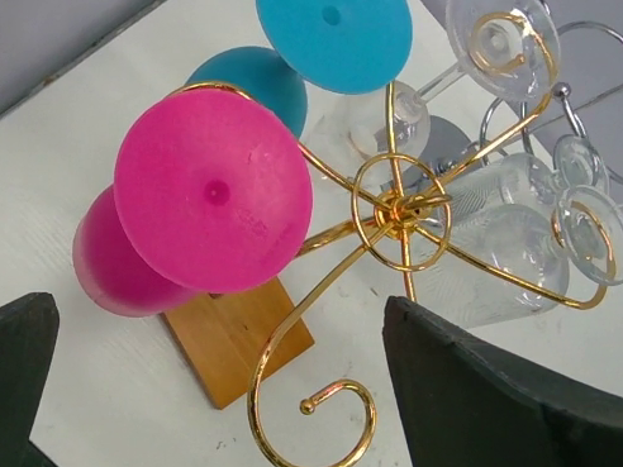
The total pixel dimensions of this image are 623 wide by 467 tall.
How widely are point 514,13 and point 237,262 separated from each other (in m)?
0.20

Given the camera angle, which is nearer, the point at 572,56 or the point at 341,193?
the point at 341,193

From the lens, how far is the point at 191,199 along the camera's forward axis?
189mm

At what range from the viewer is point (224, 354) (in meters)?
0.52

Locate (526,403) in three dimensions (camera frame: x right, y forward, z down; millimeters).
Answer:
(29, 80, 24)

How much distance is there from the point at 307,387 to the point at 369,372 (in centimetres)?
7.7

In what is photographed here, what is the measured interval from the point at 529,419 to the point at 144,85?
550 millimetres

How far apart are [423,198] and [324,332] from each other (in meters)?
0.36

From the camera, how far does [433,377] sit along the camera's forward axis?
113mm

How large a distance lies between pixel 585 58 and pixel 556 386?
2.347ft

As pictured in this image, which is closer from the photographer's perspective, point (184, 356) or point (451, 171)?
point (451, 171)

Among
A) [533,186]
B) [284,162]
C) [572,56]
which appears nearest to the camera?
[284,162]

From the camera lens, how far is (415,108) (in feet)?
1.15

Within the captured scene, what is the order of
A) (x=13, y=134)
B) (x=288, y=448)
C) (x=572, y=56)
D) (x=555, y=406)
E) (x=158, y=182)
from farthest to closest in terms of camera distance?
(x=572, y=56) → (x=288, y=448) → (x=13, y=134) → (x=158, y=182) → (x=555, y=406)

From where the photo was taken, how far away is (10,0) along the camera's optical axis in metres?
0.38

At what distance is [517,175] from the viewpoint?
0.44 m

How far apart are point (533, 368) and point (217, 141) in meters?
0.14

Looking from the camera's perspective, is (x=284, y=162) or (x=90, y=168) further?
(x=90, y=168)

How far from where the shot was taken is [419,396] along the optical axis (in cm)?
12.2

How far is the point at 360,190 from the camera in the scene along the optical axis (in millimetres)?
257

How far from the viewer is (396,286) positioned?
64.7cm

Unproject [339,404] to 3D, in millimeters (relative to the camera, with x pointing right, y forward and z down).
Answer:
(28, 581, 180)

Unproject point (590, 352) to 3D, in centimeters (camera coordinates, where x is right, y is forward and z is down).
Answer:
(36.2, 76.6, 15.7)
